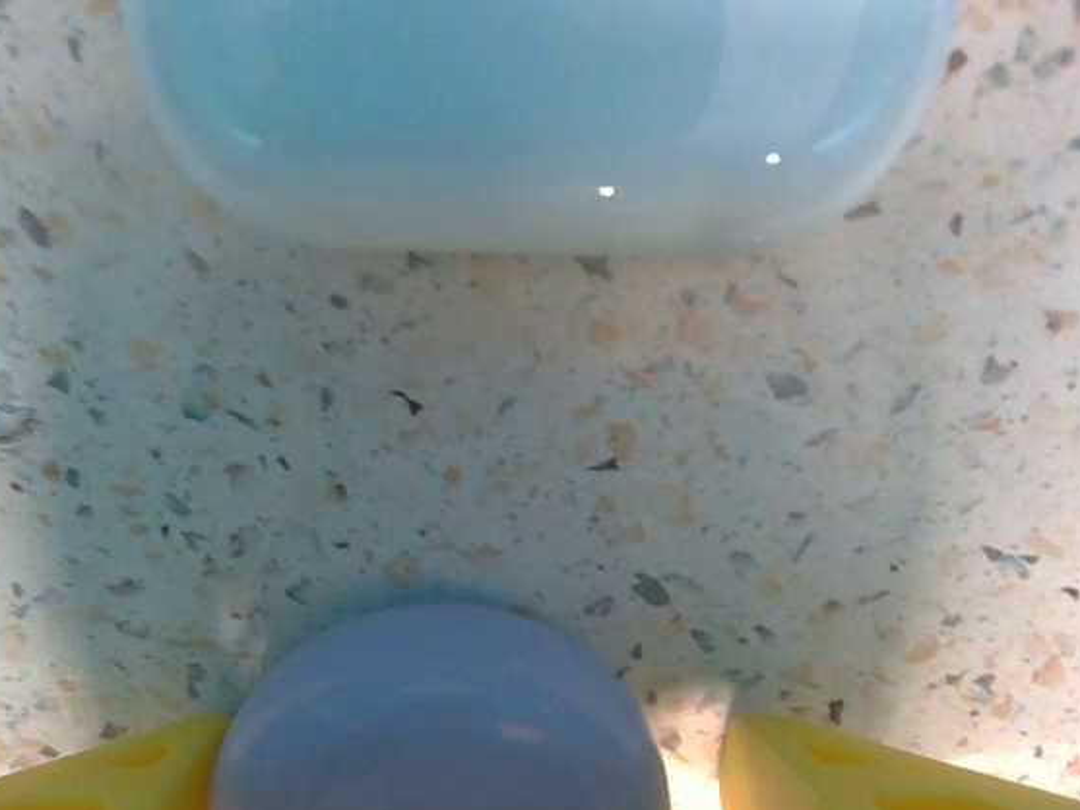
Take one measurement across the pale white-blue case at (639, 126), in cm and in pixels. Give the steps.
Real size ≈ 5.6 cm
Opposite edges: (158, 126), (916, 126)
Apparent size = 916 - 158 = 758 px
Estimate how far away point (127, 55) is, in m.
0.067
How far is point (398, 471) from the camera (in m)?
0.081
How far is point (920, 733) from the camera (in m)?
0.093
